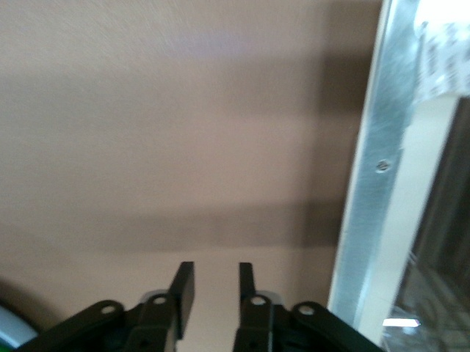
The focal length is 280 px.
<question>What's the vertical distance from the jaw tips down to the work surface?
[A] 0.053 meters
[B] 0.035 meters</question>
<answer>[A]</answer>
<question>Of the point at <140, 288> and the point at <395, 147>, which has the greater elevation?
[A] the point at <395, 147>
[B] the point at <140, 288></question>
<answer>[A]</answer>
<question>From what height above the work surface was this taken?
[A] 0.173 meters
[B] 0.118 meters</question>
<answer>[A]</answer>
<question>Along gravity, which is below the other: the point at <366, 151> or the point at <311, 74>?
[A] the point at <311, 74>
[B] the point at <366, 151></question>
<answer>[A]</answer>
